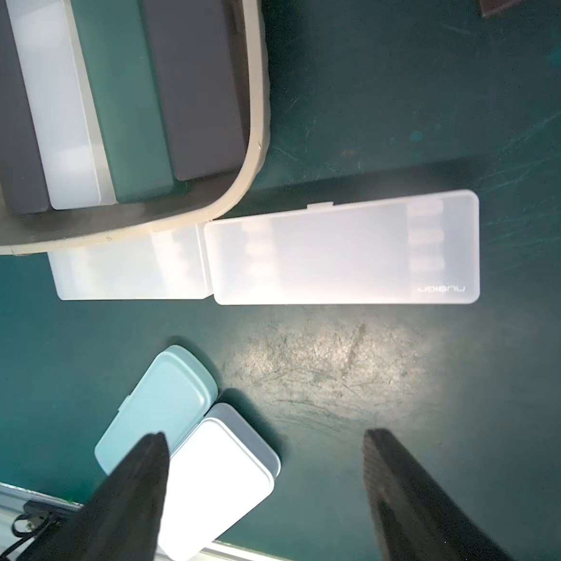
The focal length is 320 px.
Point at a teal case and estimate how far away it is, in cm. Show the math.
Position in the image: (173, 396)
Edge pixels: (127, 397), (183, 439)
Span in pixels = √((183 - 127)² + (439 - 397)²) = 70 px
Real span ≈ 7.7 cm
Distance = focal length · real span / span in pixels = 320 · 7.7 / 70 = 35.2 cm
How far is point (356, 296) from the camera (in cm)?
23.4
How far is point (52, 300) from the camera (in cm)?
38.6
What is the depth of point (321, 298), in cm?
24.4
